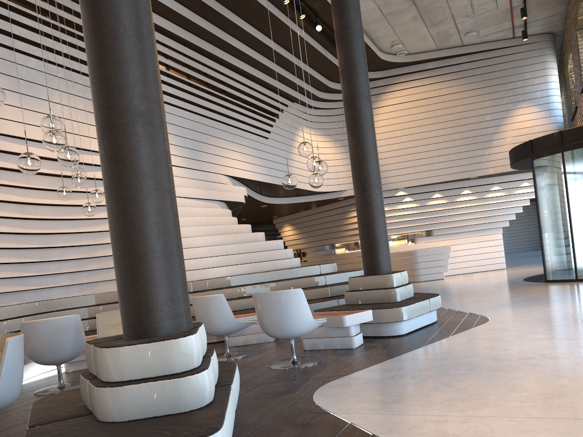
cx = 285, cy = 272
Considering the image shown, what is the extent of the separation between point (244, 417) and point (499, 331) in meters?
3.22

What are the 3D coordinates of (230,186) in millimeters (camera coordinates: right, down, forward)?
(-1105, -1715, 10021)

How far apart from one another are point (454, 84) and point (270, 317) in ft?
37.7

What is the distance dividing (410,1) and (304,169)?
4626mm

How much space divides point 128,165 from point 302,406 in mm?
1993

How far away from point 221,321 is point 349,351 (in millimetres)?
1460

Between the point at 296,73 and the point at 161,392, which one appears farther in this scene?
the point at 296,73

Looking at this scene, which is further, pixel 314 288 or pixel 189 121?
pixel 189 121

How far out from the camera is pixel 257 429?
124 inches

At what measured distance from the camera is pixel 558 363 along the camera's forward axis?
378 cm

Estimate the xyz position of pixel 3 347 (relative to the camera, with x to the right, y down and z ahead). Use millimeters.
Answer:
(-1795, 479, 3196)

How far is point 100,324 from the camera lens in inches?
188

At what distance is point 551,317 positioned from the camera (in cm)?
578

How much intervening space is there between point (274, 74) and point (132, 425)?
1083 cm

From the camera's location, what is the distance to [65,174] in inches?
261

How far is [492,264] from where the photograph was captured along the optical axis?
15395 millimetres

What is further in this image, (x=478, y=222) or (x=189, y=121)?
(x=478, y=222)

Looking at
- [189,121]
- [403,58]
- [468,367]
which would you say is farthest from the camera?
[403,58]

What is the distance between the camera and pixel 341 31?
6.53 meters

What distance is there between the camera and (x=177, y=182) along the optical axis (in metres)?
8.52

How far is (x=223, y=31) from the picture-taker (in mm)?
9659

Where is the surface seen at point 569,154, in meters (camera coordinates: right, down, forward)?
(5.13, -2.14, 9.09)

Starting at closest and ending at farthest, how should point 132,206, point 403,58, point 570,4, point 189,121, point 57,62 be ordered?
point 132,206
point 57,62
point 189,121
point 570,4
point 403,58
